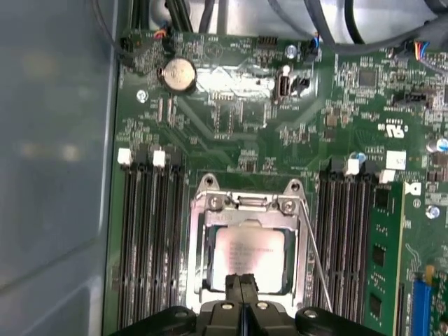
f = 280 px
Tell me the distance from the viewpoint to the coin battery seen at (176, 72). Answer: 173 millimeters
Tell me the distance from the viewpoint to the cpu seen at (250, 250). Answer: 171 millimeters
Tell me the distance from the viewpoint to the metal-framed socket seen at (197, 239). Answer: 177 millimeters
